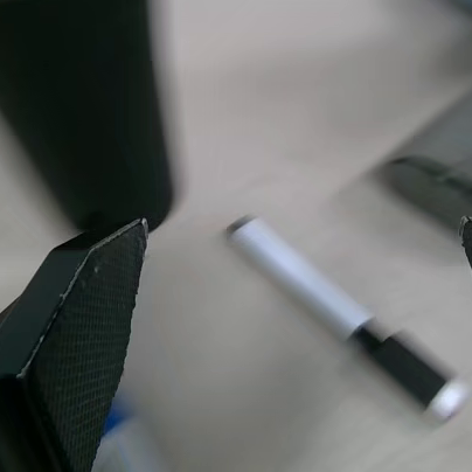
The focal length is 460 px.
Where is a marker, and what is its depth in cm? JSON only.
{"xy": [442, 395], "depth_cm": 15.2}
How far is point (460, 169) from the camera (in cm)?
19.4
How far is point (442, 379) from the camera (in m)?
0.152
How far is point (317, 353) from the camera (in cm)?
16.5
